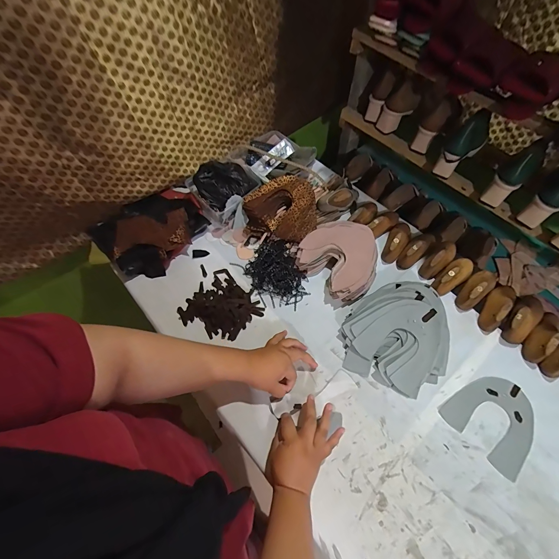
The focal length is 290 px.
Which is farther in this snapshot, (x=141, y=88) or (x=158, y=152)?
(x=158, y=152)

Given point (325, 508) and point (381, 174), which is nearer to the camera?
point (325, 508)

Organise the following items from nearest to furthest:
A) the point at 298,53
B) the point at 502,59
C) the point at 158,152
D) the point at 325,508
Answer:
the point at 325,508
the point at 502,59
the point at 158,152
the point at 298,53

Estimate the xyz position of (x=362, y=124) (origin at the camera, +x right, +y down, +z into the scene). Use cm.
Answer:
(26.0, -48.7, 90.9)

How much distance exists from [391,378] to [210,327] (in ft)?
1.317

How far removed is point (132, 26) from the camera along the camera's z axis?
0.559m

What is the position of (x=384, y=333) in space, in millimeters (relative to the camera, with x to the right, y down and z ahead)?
(226, 116, 623)

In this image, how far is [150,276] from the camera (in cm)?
72.6

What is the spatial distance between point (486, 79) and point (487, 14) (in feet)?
1.396

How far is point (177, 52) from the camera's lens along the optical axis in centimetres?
64.4

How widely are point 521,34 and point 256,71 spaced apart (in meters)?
0.700

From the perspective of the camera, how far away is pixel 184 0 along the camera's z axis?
1.901ft

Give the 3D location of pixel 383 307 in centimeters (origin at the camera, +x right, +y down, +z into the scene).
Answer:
(22.6, 6.2, 63.1)

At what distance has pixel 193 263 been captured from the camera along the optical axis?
0.752m

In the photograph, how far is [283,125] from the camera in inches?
40.23

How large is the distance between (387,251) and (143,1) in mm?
726

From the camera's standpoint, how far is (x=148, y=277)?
0.726 m

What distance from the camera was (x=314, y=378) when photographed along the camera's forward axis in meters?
0.611

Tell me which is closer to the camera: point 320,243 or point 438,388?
point 438,388

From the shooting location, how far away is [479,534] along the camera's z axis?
0.486 metres

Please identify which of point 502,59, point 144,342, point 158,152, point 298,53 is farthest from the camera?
point 298,53

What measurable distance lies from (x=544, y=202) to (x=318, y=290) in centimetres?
53.1

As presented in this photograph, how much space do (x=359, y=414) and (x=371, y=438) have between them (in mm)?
45
